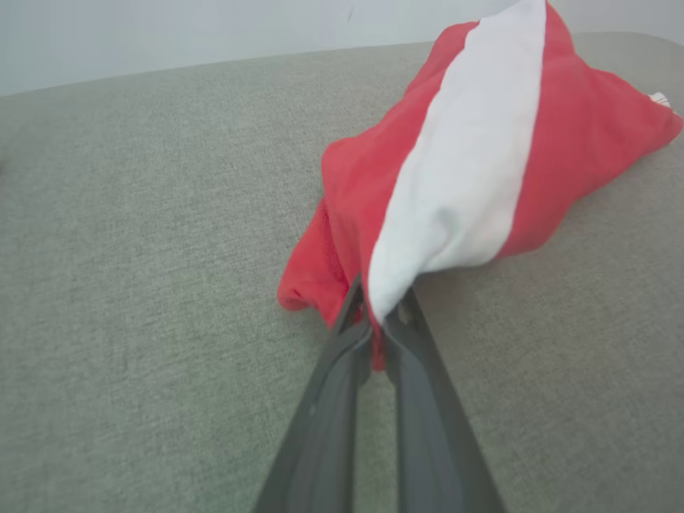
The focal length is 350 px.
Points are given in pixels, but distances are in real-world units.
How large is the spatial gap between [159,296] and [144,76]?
9.95 inches

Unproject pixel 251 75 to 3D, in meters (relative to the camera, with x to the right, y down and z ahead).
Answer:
(-0.076, -0.154, 0.299)

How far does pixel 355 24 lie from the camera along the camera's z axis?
513 mm

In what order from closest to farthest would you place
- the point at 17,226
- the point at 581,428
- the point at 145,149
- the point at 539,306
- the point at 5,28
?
the point at 581,428, the point at 539,306, the point at 17,226, the point at 145,149, the point at 5,28

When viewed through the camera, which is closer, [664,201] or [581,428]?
[581,428]

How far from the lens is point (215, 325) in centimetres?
14.6

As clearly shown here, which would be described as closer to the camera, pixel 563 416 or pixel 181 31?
pixel 563 416

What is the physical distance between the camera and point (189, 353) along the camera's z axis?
14.1 cm

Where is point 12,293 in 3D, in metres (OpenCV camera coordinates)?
(-0.141, 0.016, 0.158)

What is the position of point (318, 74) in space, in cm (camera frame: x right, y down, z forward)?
(-2.0, -15.5, 29.6)

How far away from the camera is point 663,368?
0.447 feet

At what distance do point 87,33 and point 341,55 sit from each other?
330 mm

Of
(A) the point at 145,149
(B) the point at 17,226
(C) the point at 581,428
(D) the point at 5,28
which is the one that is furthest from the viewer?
(D) the point at 5,28

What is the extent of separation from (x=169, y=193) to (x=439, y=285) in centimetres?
14.7

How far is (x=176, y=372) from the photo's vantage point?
13.7 centimetres

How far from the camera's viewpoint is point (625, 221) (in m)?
0.179

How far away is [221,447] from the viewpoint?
122 mm

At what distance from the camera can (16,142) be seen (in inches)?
9.38

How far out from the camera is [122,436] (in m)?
0.125

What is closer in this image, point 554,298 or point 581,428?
point 581,428

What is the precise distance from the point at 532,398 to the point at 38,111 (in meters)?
0.371

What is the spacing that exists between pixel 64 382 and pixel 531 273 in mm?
198

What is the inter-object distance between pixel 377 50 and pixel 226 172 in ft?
0.817
